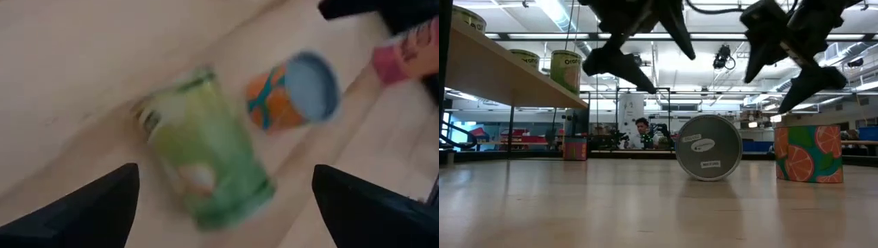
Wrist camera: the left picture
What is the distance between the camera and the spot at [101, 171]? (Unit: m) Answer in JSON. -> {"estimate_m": 0.201}
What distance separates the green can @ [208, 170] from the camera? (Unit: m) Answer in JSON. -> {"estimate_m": 0.178}
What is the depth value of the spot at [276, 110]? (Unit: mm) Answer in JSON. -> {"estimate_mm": 248}
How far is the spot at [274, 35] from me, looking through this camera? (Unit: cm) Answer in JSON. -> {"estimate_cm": 31.8}
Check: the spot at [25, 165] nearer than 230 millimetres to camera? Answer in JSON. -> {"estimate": true}
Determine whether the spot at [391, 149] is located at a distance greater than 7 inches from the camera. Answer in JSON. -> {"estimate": true}
